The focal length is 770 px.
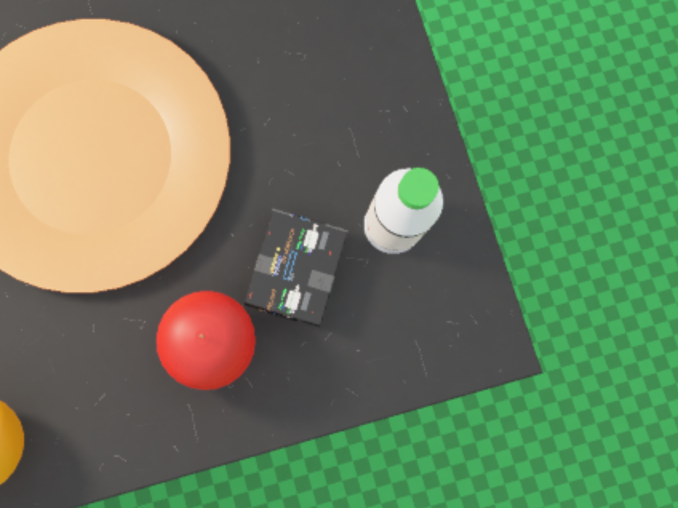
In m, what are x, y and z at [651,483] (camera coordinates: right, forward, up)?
(0.613, 1.578, -0.451)

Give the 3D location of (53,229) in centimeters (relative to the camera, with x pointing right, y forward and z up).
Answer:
(-26.4, 69.8, 2.3)

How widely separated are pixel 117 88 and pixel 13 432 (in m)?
0.329

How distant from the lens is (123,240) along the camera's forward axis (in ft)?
2.290

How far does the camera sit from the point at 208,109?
72.0 centimetres

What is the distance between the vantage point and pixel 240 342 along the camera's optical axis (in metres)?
0.633

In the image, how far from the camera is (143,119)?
0.725 meters

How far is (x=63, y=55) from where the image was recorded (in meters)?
0.723

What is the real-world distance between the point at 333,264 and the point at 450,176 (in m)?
0.147

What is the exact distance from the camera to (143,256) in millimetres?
691

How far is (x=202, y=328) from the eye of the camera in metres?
0.621

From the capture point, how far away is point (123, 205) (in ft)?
2.323

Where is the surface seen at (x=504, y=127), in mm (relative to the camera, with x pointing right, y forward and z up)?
(356, 1692, 275)

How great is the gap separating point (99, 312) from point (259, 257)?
6.12 inches

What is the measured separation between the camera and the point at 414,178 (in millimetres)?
598
